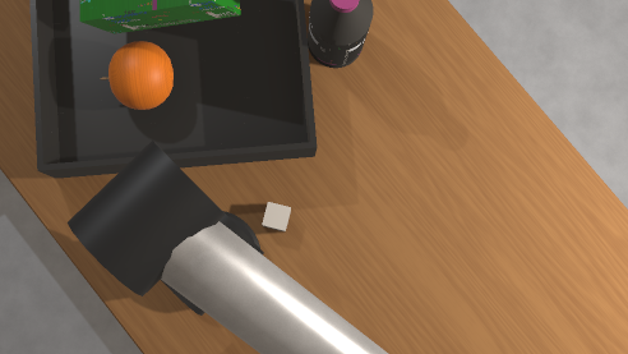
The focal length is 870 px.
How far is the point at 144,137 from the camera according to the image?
39.46 inches

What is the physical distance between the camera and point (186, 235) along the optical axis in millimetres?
632

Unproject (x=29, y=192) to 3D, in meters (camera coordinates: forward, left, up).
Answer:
(0.994, 0.327, -0.018)

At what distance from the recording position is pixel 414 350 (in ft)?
3.243

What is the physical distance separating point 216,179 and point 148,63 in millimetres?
157

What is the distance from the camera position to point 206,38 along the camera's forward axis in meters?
1.017

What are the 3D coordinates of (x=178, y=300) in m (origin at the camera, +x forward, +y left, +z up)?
(0.986, 0.154, -0.140)

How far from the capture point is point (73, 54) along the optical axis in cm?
101.0

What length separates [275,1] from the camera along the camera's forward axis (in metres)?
1.025

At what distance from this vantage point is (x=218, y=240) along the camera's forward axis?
2.118 feet

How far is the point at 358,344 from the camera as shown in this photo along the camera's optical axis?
0.687 m

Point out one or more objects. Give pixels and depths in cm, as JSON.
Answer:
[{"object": "bottle", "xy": [338, 23], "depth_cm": 88.2}, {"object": "block", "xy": [276, 216], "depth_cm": 97.3}]
